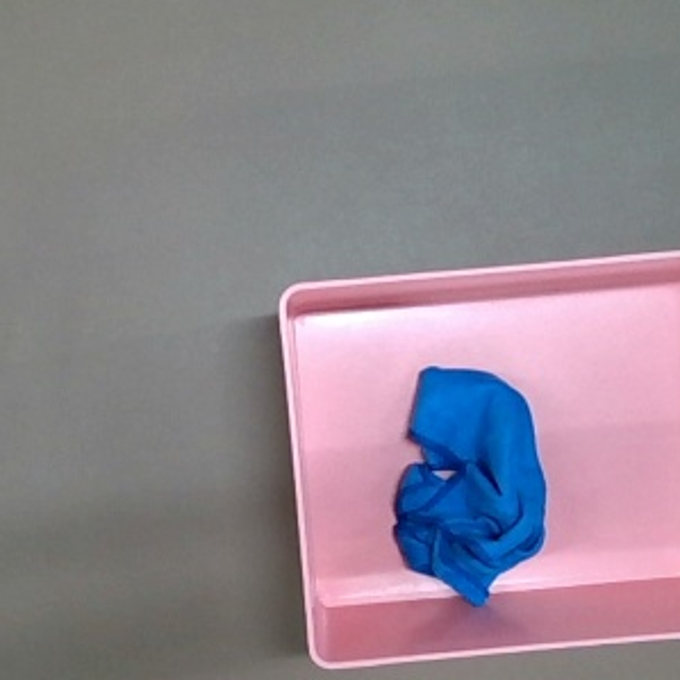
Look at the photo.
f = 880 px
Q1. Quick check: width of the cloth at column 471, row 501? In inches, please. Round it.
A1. It's about 4 inches across.

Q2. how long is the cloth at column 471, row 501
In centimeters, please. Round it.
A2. I'd put the cloth at column 471, row 501 at 16 centimeters.

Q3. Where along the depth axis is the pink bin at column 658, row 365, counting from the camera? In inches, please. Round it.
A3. That's 25 inches.

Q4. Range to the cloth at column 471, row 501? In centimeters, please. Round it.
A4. Looks like 62 centimeters.

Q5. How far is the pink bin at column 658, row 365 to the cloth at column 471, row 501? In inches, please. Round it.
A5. Looks like 7 inches.

